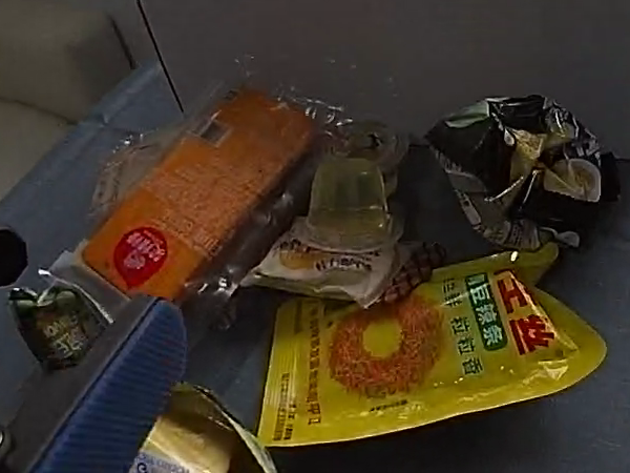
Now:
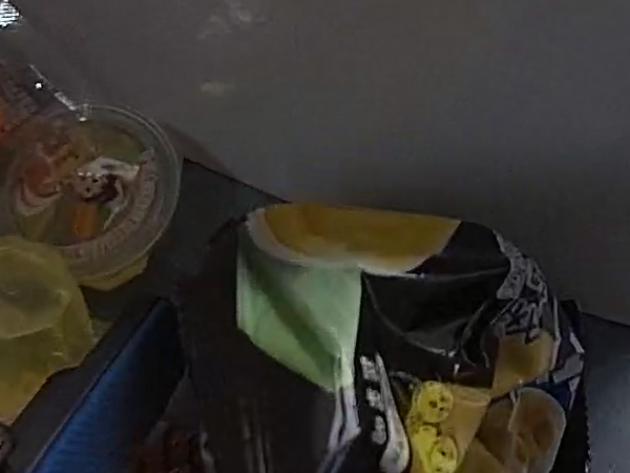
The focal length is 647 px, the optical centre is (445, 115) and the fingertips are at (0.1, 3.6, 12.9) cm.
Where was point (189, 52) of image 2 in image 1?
[382, 88]
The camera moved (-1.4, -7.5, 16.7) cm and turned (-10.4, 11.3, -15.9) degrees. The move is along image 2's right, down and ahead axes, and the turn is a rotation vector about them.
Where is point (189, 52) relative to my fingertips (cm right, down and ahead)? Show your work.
Same point in image 1: (382, 88)
Lens distortion: large, but it has little effect on this depth
Without the rotation = (382, 88) rotated by (10.4, -11.3, 15.9) degrees = (274, -70)
Shift in y = -70 - 52 = -122 px
Pixels from centre = -70 - 115 = -185 px
Depth = (focal length × move down - pixels from centre × move ahead) / shift = (647 × (-7.5) - (-185) × 16.7) / (-122) = (-4852.5 - (-3089.5)) / (-122) = -1763 / (-122) = 14.5 cm
Right of the camera ≈ -6.0 cm
Down from the camera ≈ -1.5 cm
From the fingertips = (right, down, depth) - fingertips = (-6.0, -1.5, 14.5) - (0.1, 3.6, 12.9) = (-6.1, -5.1, 1.6) cm
Between the fingers? no
